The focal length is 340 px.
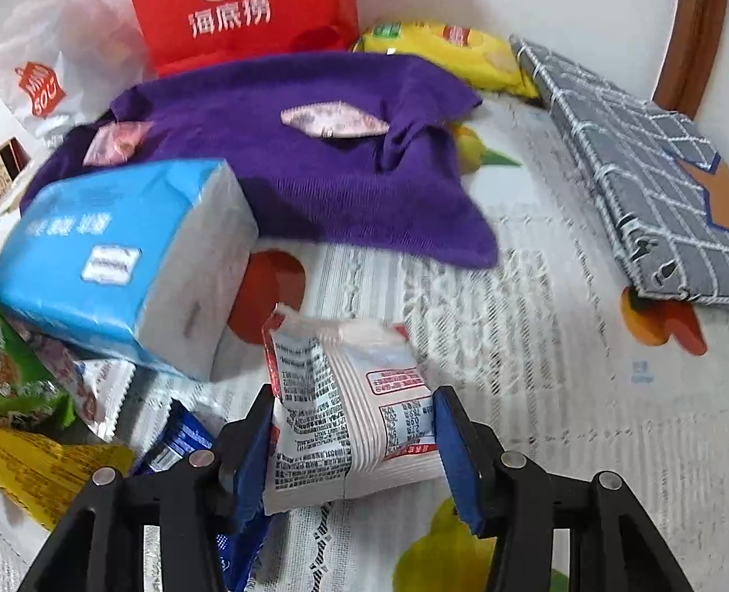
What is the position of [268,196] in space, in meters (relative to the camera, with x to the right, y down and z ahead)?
(-0.046, -0.048, 0.155)

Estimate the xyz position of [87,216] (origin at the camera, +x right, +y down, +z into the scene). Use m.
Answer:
(-0.121, -0.036, 0.111)

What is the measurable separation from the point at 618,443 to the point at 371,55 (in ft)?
1.095

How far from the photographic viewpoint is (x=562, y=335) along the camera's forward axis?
0.461 feet

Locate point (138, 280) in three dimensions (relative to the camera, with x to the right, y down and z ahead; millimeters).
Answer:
(-74, -6, 95)

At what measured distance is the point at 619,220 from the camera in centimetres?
15.3

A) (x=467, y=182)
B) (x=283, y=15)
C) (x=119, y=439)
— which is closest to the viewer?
(x=119, y=439)

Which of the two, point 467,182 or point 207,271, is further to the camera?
point 467,182

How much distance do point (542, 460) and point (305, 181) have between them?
15.7 centimetres

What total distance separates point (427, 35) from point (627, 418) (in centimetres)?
35.8

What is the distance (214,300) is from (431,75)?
23.8cm

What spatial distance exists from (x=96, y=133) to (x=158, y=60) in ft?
0.378

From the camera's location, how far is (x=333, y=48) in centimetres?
26.3

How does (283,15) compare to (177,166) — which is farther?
(283,15)

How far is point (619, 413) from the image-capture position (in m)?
0.118

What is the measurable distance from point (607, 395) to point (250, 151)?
0.260 m

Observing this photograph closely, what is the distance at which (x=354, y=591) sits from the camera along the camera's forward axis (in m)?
0.088

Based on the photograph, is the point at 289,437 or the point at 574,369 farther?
the point at 574,369

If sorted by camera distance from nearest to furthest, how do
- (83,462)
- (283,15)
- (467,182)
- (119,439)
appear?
(83,462)
(119,439)
(467,182)
(283,15)

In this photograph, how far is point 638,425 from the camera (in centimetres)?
11.3

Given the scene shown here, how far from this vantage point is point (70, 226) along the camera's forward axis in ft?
0.360

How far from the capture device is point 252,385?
0.134 meters
